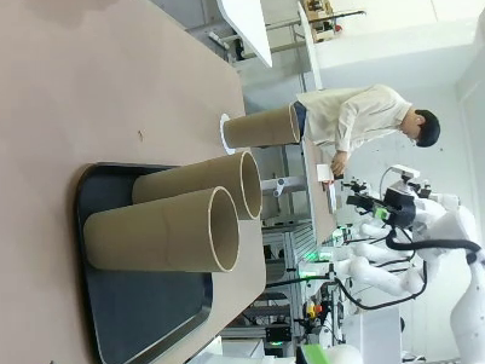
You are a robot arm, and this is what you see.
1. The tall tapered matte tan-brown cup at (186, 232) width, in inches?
approx. 2.8 in
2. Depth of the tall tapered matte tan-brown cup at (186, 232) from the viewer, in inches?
approx. 16.1 in
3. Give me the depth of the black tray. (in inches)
approx. 22.4 in
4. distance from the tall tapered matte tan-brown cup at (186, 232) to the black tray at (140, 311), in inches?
approx. 8.2 in
